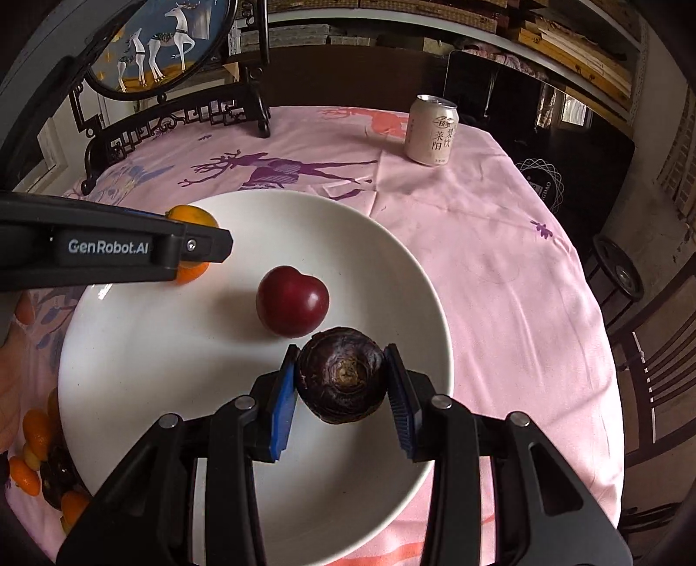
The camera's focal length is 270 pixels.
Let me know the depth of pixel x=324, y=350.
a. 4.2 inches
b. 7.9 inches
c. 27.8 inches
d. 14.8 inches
a
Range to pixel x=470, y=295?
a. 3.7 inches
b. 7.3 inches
b
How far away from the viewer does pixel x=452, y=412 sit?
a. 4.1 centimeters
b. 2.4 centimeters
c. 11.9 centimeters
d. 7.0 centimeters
d
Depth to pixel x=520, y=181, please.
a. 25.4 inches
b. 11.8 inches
b
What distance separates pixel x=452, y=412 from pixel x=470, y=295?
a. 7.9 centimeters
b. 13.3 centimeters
b
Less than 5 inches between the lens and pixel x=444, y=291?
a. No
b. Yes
a
